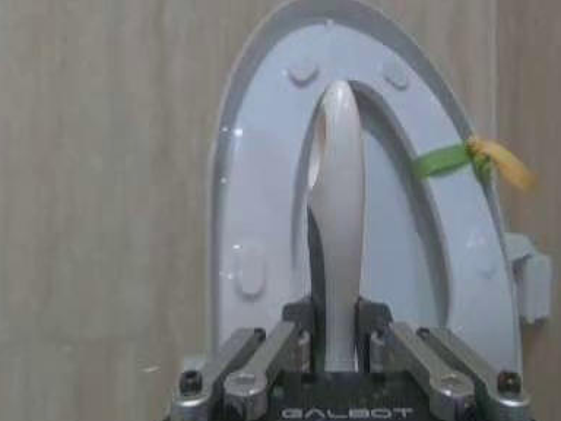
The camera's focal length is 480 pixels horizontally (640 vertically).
> does point (374, 91) sit closer to the lens than point (532, 0) does
(yes/no)
Yes
> does point (418, 209) sit closer to the lens than point (478, 116) does
(yes/no)
Yes
> does point (162, 158) sit closer to the lens than point (272, 310) does
(yes/no)
No
> distance camera point (54, 388)
No need to be exact. Tell me briefly.
Approximately 79cm.
